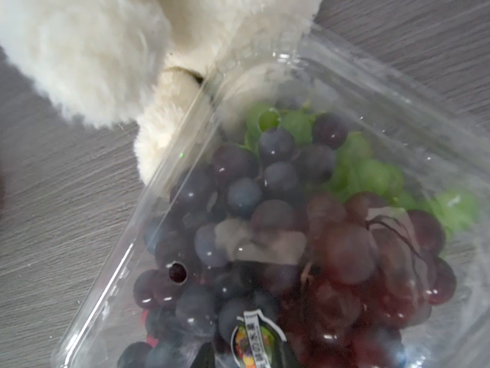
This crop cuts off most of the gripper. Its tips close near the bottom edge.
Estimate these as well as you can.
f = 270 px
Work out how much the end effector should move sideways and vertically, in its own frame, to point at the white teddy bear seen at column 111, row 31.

Left by 4.2 cm, up by 9.5 cm.

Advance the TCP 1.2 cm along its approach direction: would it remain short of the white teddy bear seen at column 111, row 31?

Yep.

